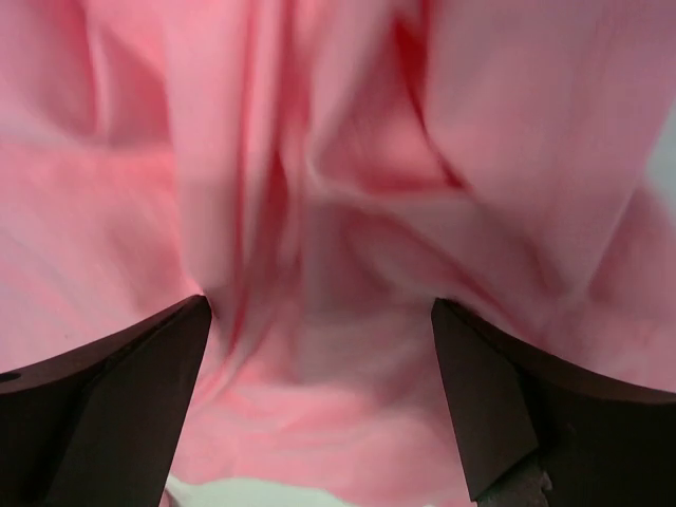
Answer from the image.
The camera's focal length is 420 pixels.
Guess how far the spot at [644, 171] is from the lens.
10.3 centimeters or so.
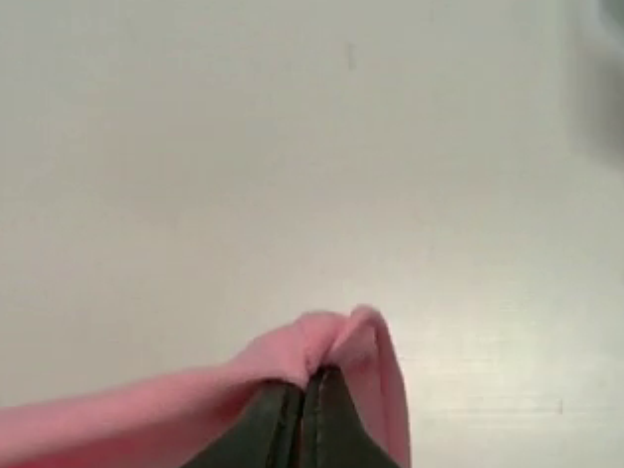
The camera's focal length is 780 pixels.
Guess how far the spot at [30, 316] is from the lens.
60.9 centimeters or so.
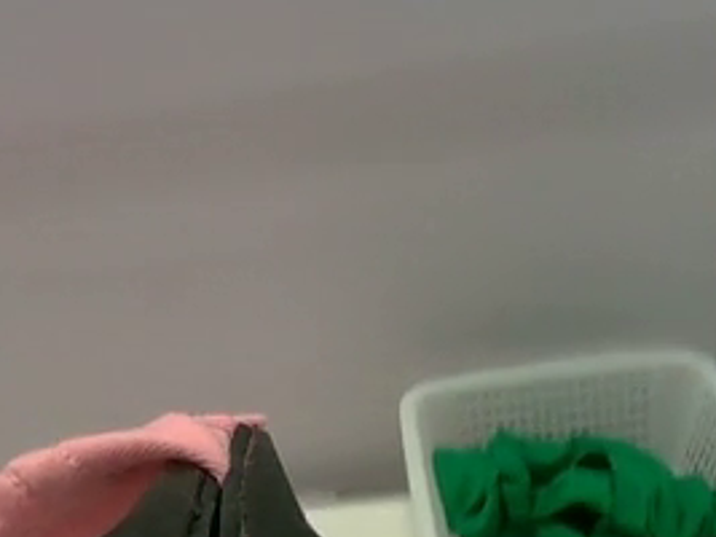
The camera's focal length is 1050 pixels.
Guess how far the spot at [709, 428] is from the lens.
87.1 centimeters or so.
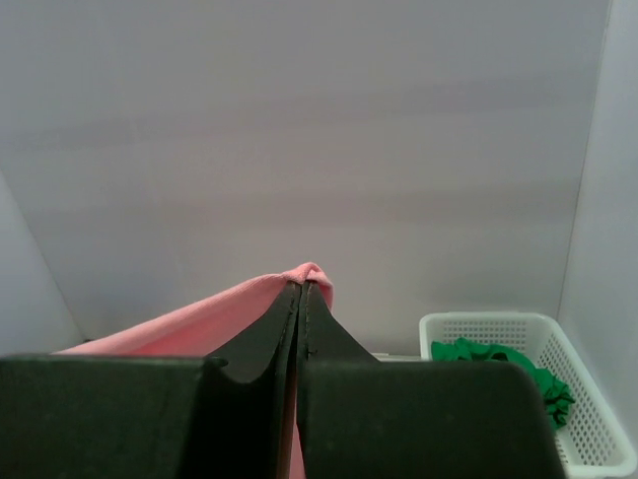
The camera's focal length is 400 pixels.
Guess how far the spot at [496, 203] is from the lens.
71.5 centimeters or so.
